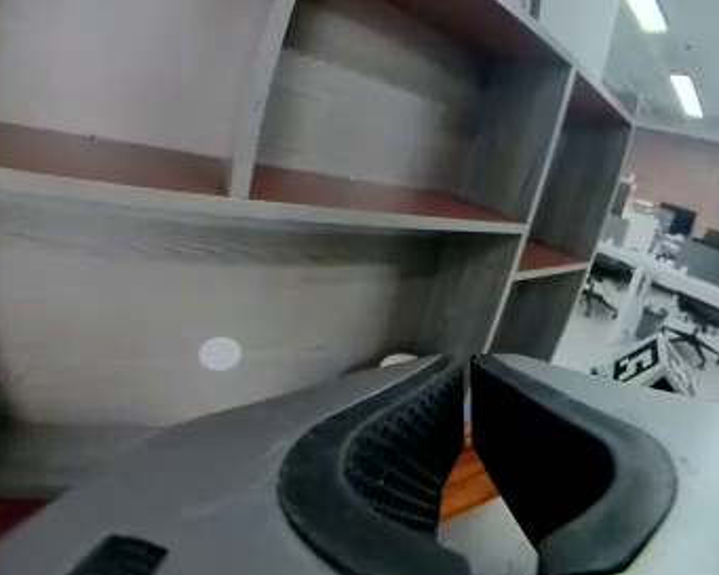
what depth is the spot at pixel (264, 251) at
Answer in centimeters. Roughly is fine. Roughly 36 centimeters
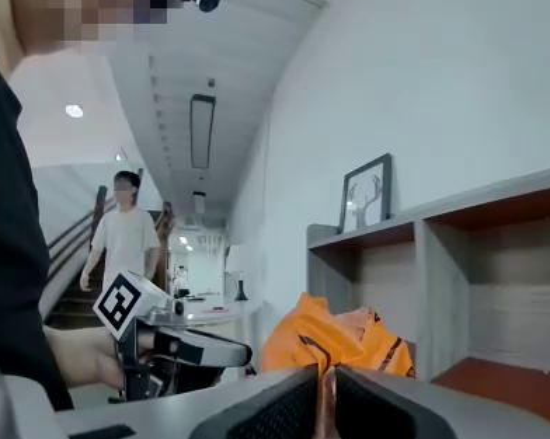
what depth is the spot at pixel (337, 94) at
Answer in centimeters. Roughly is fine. Roughly 74 centimeters
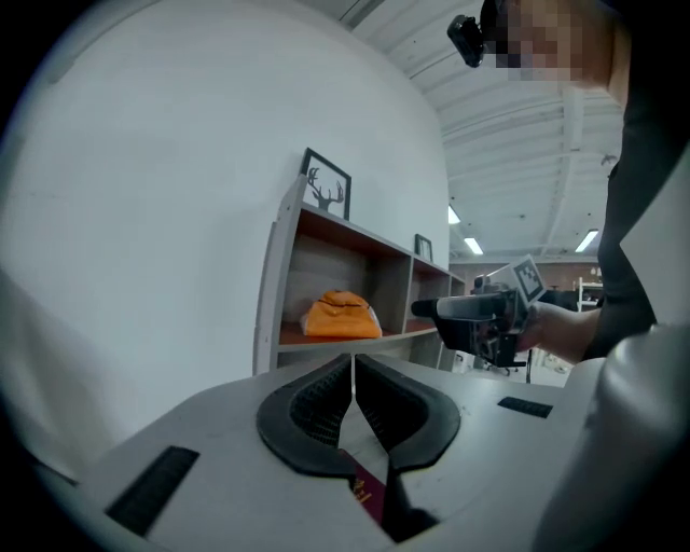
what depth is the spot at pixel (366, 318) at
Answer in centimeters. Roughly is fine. Roughly 32 centimeters
